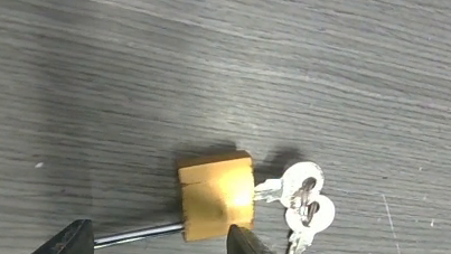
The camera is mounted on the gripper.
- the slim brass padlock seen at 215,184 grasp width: 2.5 cm.
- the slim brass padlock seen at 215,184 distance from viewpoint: 15.0 cm.
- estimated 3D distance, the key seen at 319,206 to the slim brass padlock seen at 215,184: 5.4 cm.
